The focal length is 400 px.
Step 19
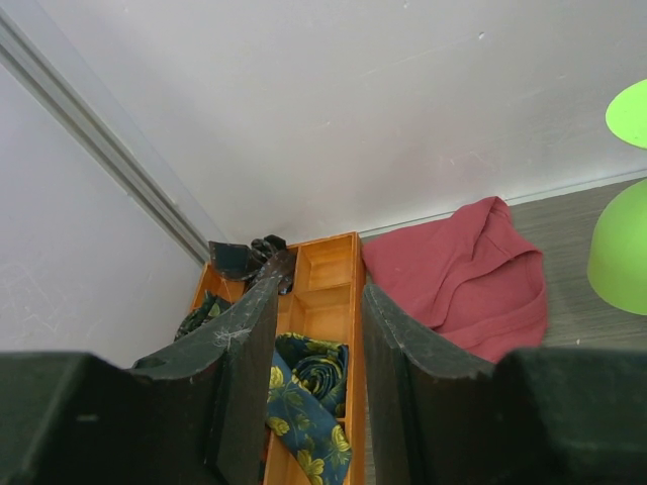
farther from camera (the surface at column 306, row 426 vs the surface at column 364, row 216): The surface at column 364, row 216
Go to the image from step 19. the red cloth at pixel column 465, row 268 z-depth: 48.0 cm
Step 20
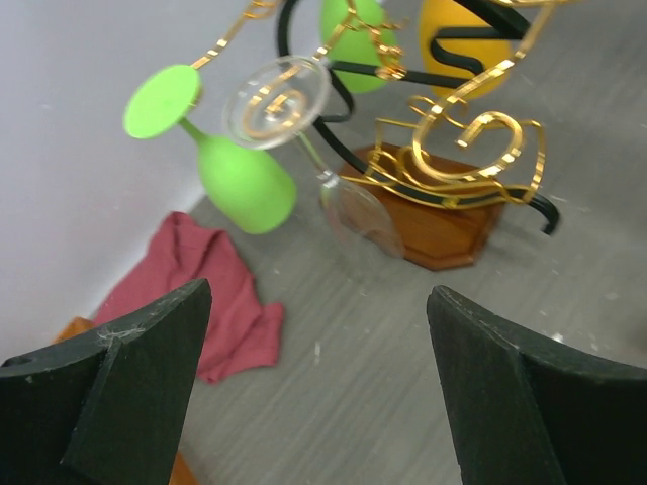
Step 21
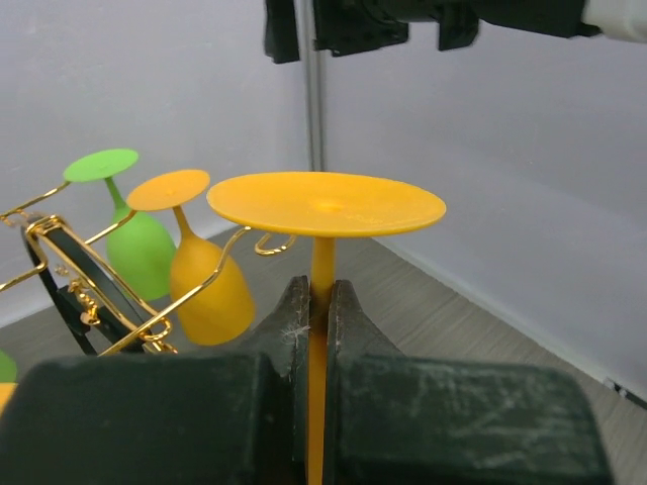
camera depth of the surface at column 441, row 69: 56.6 cm
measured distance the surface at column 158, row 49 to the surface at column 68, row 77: 13.1 cm
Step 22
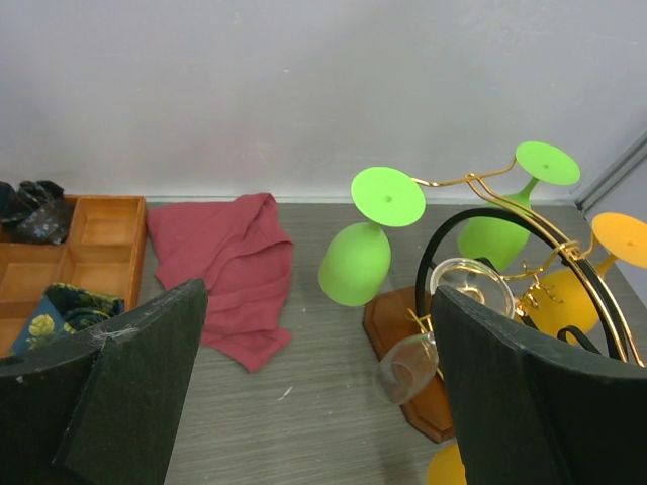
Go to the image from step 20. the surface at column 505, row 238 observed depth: 42.3 cm
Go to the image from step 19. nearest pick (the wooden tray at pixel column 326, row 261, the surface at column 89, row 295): The surface at column 89, row 295
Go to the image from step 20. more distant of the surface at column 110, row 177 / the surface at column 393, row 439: The surface at column 110, row 177
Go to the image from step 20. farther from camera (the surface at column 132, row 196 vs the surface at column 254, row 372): The surface at column 132, row 196
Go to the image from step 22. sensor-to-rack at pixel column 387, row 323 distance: 57.5 cm
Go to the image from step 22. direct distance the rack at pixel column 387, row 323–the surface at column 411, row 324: 3.6 cm
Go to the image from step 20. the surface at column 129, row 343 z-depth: 8.8 cm
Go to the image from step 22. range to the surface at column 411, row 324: 57.7 cm
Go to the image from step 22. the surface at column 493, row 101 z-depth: 63.2 cm
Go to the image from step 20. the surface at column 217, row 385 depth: 47.2 cm
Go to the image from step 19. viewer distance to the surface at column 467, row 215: 52.7 cm
